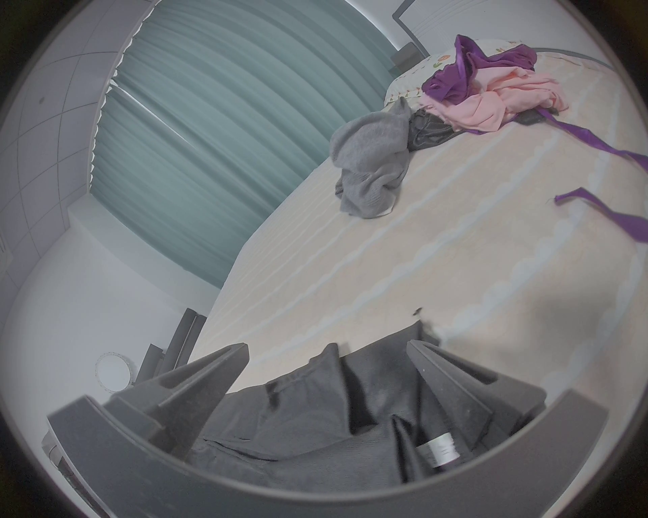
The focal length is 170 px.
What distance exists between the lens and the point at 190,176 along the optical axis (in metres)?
1.307

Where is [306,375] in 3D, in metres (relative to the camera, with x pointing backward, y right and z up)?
(-0.165, -0.018, -0.123)

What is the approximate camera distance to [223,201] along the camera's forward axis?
150.6 centimetres

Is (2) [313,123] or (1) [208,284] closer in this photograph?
(2) [313,123]

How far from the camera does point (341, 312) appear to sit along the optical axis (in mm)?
205

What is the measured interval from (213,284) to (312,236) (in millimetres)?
2494

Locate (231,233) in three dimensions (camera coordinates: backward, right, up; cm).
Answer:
(-174.6, -99.9, 28.0)

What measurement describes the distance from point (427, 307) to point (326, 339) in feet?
0.389

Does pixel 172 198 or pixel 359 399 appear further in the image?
pixel 172 198

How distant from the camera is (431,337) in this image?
0.116m

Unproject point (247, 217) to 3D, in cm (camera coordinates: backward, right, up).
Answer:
(-162.4, -75.2, 41.6)

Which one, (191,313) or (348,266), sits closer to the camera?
(348,266)

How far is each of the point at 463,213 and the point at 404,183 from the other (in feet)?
0.441

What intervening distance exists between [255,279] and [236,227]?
4.543 ft

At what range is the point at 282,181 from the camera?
4.618 feet

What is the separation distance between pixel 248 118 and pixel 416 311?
1604mm

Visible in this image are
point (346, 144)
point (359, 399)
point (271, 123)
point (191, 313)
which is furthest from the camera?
point (191, 313)

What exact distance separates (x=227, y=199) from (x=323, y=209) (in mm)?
1448

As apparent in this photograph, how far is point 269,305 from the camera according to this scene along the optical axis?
1.189 feet

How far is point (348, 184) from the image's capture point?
0.866 ft

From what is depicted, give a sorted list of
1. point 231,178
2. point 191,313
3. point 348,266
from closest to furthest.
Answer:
point 348,266 < point 231,178 < point 191,313

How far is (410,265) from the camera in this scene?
17.1cm

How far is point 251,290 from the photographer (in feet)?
1.712
